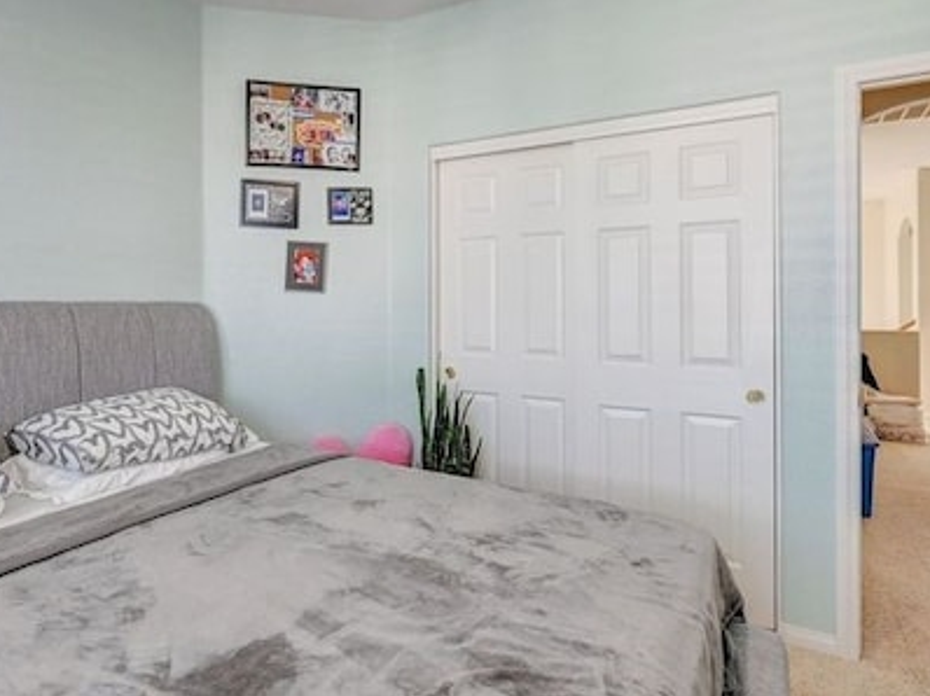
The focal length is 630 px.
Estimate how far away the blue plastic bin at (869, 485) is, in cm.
341.4
